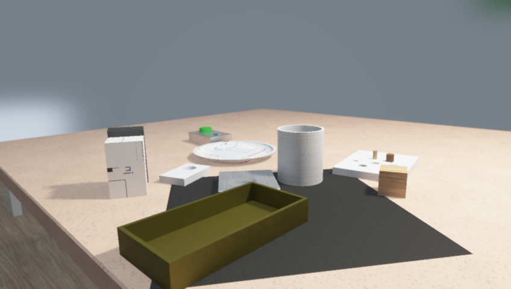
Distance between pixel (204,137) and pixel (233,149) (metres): 0.081 m
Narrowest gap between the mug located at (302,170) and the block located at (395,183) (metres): 0.078 m
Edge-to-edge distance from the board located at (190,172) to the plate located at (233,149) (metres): 0.033 m
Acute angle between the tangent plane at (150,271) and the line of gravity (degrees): 0°
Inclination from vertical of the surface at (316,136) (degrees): 0°
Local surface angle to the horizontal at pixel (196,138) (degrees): 90°
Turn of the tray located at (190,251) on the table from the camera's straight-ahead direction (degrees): 44°
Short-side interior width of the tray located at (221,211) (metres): 0.075 m
